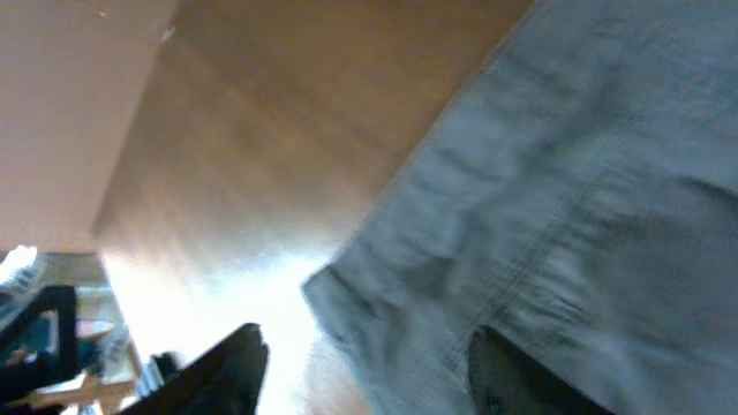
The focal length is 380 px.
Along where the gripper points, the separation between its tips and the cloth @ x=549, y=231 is 12.1 cm.
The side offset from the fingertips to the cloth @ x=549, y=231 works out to 10.7 cm right.
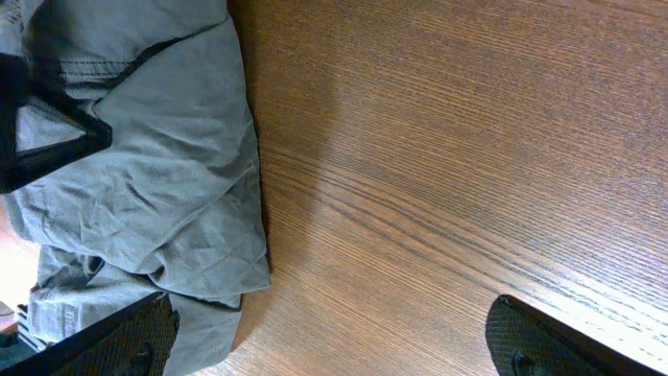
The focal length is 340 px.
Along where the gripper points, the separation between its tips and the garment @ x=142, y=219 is 14.0 cm.
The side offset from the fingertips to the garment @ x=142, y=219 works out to 13.8 cm left.
